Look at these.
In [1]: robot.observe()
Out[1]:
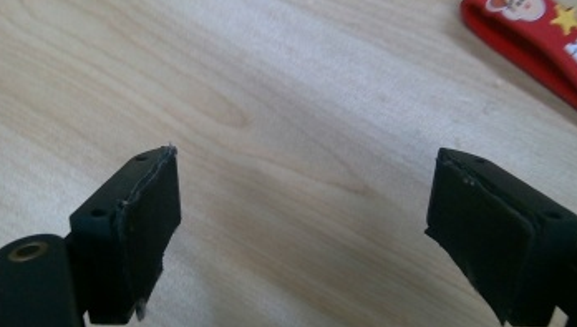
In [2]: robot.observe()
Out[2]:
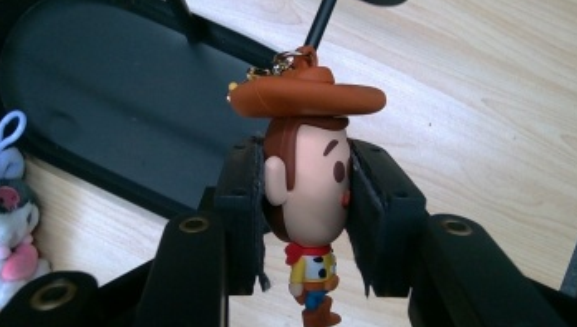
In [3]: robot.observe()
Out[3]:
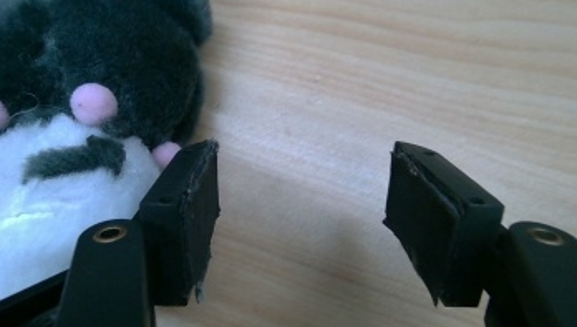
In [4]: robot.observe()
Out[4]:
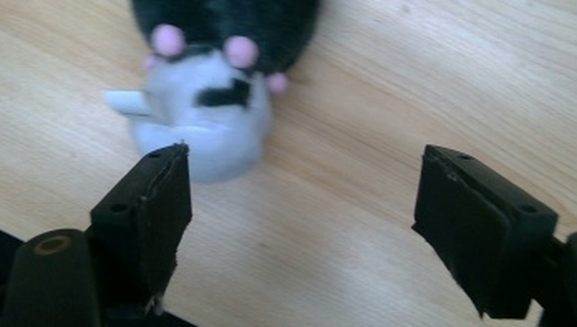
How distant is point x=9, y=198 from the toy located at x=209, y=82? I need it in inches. My estimate is 5.2 inches.
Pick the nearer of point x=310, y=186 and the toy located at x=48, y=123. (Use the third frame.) The nearer one is the toy located at x=48, y=123.
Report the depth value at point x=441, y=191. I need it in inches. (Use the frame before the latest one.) Approximately 3.1 inches.
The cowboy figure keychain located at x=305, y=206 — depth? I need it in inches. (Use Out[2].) Maybe 3.4 inches.
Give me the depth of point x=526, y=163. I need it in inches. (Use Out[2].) The depth is 12.6 inches.
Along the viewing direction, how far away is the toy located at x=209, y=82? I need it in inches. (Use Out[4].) 4.7 inches or so.
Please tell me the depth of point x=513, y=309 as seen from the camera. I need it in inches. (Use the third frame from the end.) Its depth is about 2.1 inches.
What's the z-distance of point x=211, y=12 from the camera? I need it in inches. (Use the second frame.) It's about 12.2 inches away.
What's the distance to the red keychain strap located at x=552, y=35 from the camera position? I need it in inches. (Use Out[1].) 4.6 inches.
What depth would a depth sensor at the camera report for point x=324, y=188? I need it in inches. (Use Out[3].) Close to 5.1 inches.
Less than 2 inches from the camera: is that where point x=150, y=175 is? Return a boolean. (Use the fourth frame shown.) false
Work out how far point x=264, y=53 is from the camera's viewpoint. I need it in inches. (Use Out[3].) That's 5.8 inches.
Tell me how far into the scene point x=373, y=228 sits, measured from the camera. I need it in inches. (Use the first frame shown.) Roughly 4.8 inches.
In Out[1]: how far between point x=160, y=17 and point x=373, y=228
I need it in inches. I'd say 4.3 inches.
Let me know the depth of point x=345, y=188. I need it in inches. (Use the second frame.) Approximately 3.7 inches.
